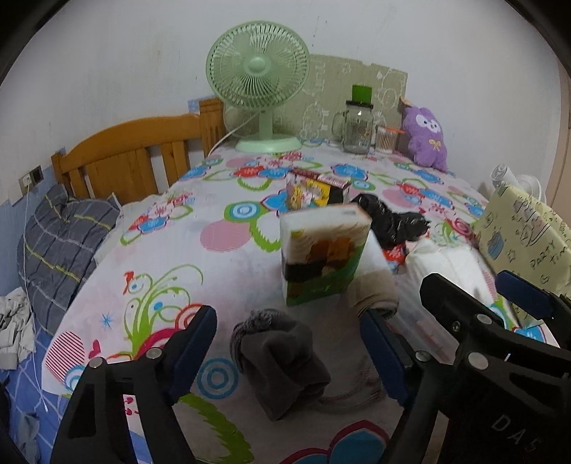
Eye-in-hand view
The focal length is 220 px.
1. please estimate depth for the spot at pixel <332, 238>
About 12.5 cm
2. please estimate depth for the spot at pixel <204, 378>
About 10.9 cm
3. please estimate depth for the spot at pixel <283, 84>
About 39.0 cm
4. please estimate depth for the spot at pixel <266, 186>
About 34.0 cm
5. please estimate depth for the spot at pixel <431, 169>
About 51.2 cm
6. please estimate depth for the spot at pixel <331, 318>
About 15.1 cm
